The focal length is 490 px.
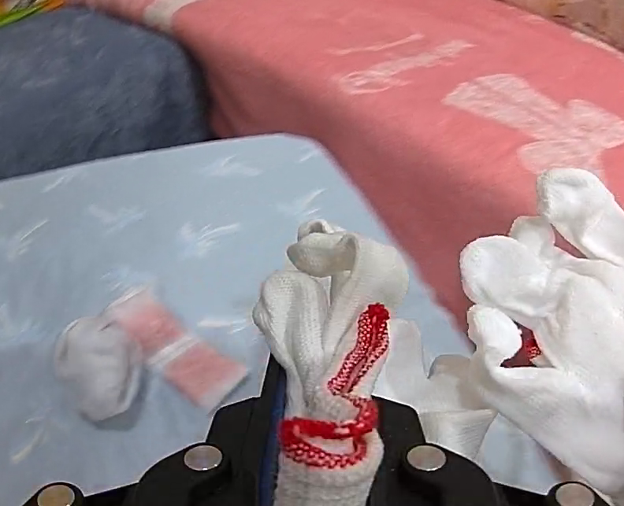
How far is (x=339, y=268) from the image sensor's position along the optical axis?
0.112m

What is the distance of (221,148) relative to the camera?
482 mm

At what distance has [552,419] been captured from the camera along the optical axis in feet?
0.380

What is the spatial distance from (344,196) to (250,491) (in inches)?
15.46

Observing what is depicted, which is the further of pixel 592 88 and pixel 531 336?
pixel 592 88

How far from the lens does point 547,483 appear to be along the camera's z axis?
26.6cm

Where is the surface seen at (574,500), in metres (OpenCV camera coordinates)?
(0.042, 0.040, 0.062)

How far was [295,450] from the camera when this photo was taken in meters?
0.077

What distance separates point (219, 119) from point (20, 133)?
1.066 feet

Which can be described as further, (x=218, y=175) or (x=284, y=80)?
(x=284, y=80)

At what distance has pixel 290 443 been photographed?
0.078 m

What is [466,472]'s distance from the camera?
7.3cm

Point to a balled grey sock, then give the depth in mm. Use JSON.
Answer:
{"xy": [101, 366], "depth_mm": 239}

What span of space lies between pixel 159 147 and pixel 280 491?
2.413ft

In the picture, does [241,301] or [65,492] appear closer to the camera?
[65,492]

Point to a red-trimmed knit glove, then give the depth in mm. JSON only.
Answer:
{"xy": [333, 358], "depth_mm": 101}

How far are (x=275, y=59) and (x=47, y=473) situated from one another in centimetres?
51.5

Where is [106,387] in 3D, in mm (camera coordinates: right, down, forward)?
(-113, 74, 242)

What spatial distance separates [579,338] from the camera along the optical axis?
0.117 metres

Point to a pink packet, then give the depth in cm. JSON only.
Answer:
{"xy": [183, 350], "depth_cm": 30.4}
